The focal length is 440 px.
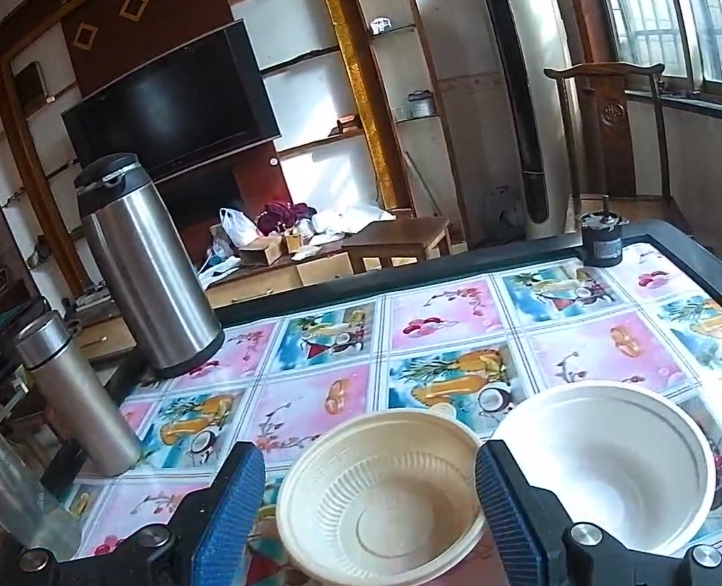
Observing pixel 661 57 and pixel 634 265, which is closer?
pixel 634 265

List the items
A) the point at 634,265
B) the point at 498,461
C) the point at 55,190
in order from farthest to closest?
the point at 55,190, the point at 634,265, the point at 498,461

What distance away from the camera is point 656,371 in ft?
1.072

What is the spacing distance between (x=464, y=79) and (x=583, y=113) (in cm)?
73.4

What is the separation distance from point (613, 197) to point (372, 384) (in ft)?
4.653

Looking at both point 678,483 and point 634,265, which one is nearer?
point 678,483

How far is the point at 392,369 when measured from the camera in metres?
0.449

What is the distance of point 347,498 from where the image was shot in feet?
1.004

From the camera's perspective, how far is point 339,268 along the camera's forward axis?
2.066m

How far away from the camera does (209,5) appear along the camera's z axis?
1915 millimetres

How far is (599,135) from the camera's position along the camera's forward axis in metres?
1.371

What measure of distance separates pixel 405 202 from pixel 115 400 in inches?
78.19

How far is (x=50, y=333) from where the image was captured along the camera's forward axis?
34.9cm

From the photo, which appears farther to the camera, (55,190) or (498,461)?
(55,190)

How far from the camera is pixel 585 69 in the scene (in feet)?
4.166

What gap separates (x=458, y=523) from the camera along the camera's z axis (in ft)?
0.854

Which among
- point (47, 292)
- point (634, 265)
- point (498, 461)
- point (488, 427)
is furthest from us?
point (47, 292)

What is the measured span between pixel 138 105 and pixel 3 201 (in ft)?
4.350

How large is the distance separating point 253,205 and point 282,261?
0.530 m

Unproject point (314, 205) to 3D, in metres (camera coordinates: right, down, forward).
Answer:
(-0.264, -0.500, 2.460)

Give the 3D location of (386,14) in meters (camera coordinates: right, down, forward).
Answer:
(0.119, -1.404, 1.879)

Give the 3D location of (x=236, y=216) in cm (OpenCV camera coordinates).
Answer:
(-69.0, -43.4, 234.9)

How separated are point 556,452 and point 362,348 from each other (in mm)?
271
